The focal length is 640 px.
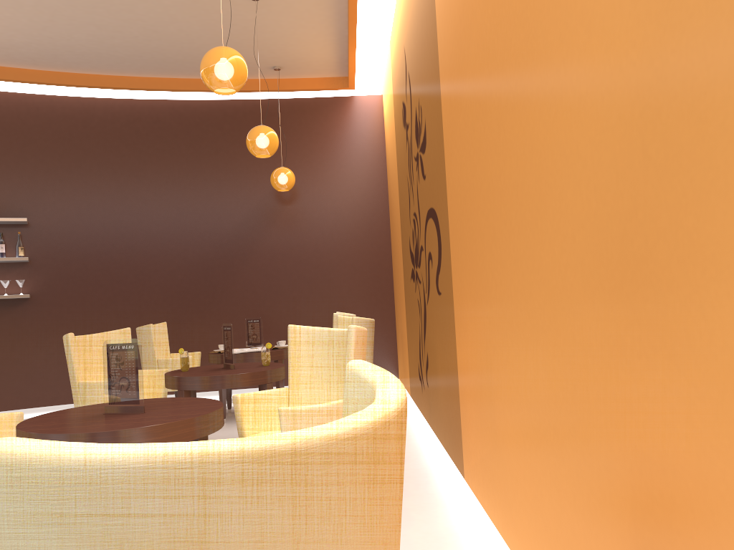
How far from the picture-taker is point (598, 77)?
1.44m

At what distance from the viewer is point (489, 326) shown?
106 inches

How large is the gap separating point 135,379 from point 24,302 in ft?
17.7

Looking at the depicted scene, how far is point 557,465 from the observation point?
188 centimetres

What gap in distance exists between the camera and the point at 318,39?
6.94m

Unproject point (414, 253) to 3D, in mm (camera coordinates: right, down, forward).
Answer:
(411, -182, 5486)

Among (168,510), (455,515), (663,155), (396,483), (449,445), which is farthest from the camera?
(449,445)

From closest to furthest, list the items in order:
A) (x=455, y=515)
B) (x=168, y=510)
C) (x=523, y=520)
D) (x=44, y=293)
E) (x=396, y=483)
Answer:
(x=168, y=510)
(x=396, y=483)
(x=523, y=520)
(x=455, y=515)
(x=44, y=293)

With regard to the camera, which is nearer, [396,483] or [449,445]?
[396,483]

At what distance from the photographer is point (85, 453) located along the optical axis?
586 mm

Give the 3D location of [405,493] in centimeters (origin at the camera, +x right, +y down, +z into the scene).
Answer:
(22, 127, 368)

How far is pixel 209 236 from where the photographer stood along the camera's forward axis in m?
8.04

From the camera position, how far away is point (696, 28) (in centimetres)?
103

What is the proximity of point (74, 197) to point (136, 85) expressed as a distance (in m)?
1.55

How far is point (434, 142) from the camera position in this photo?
13.0 feet

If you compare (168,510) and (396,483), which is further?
(396,483)

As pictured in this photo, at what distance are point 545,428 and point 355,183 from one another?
21.4ft

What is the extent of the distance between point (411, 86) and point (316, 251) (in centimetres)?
351

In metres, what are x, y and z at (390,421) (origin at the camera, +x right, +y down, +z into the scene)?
(0.03, 0.19, 0.84)

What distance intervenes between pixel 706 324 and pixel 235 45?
6.77 metres

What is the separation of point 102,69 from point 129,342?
18.6ft

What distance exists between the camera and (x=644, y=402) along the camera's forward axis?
1.30 m

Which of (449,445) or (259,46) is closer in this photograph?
(449,445)
